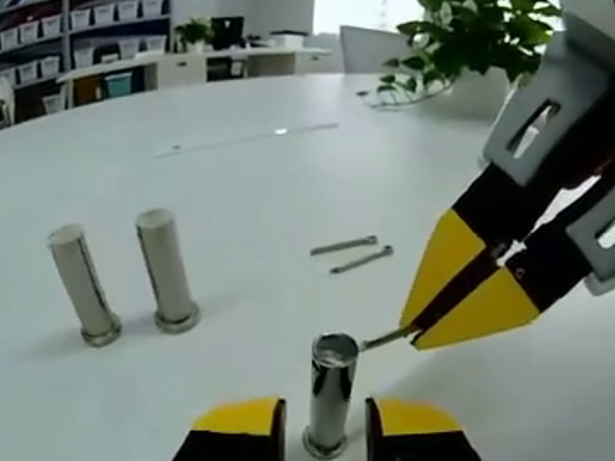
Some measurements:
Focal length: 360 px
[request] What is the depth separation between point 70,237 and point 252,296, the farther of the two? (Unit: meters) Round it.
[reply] Approximately 0.07 m.
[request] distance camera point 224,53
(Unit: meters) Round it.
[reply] Approximately 2.92 m.
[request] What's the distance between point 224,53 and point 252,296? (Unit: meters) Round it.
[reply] Approximately 3.25 m.
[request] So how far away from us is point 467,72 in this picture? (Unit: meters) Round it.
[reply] Approximately 0.68 m.
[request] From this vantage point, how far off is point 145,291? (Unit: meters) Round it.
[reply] Approximately 0.21 m.
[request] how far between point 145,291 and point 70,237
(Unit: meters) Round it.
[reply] Approximately 0.07 m.
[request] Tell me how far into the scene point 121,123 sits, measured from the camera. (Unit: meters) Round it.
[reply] Approximately 0.59 m.
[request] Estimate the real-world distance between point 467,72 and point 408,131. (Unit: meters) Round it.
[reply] Approximately 0.29 m.
